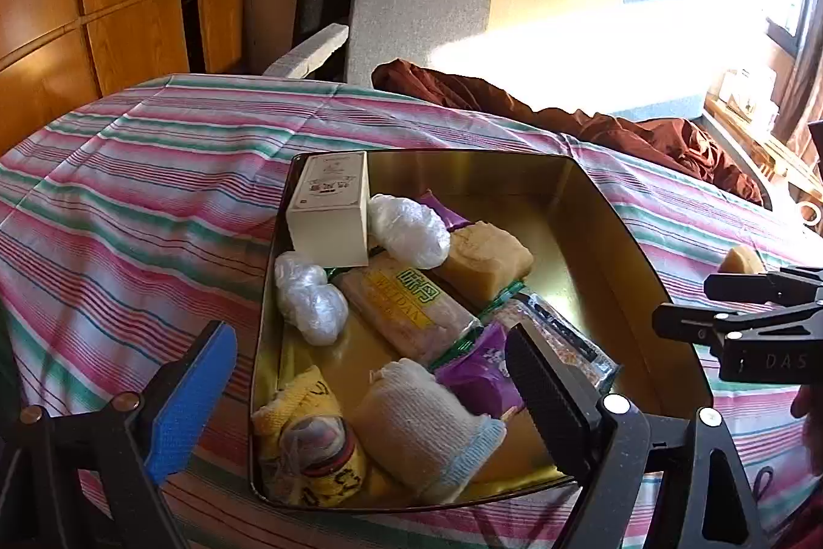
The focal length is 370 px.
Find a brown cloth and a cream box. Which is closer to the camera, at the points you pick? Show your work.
Brown cloth: at (585, 123), depth ≈ 48.2 cm
Cream box: at (330, 214), depth ≈ 24.3 cm
Comparison: 24.3 < 48.2
Answer: cream box
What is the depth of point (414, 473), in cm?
14.2
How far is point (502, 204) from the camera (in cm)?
35.3
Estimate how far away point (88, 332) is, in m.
0.217
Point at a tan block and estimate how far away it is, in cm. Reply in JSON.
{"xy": [488, 254], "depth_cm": 25.6}
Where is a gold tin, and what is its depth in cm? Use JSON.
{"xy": [616, 233], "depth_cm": 26.6}
